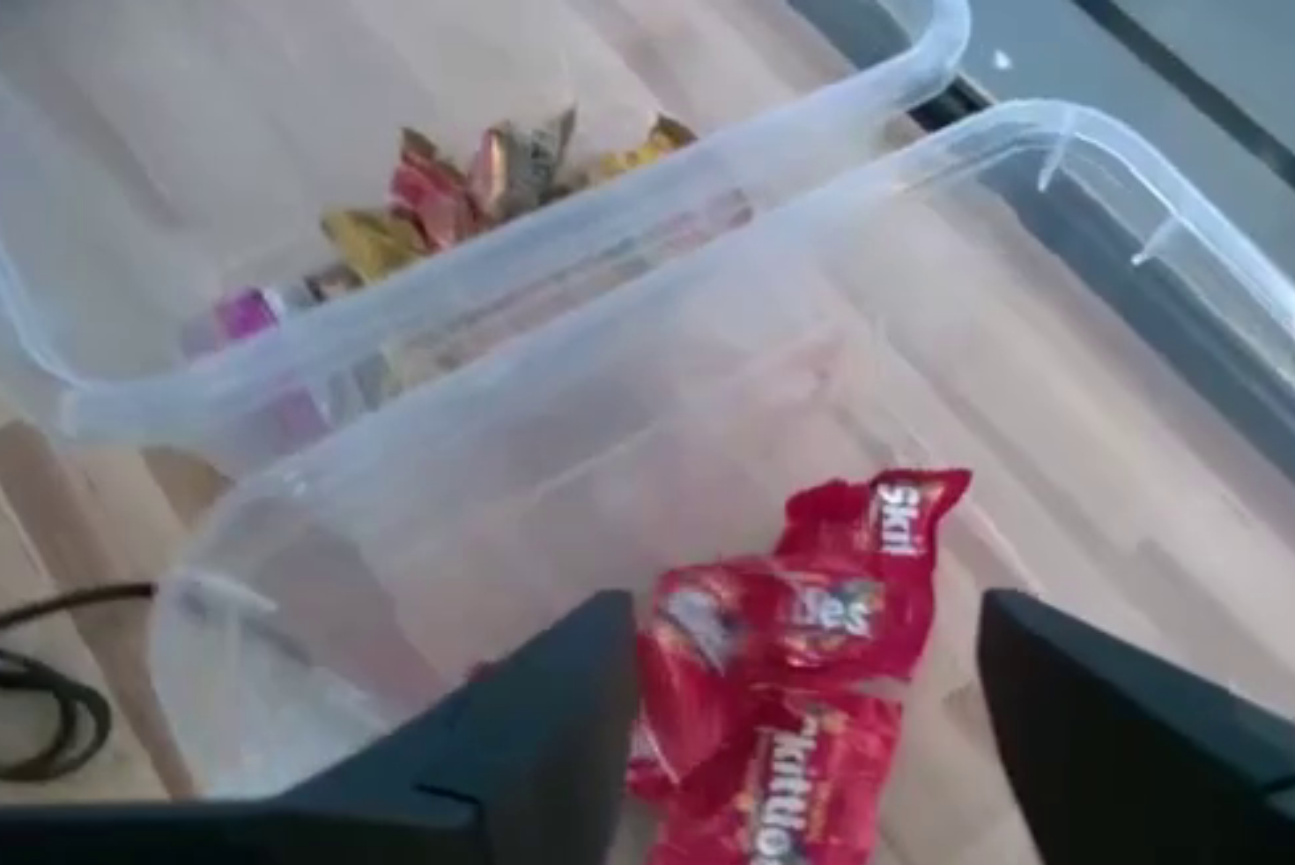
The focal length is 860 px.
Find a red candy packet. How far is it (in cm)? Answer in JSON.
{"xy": [765, 837], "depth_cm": 27.1}
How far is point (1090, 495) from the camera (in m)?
0.348
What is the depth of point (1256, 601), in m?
0.337
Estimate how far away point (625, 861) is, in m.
0.279
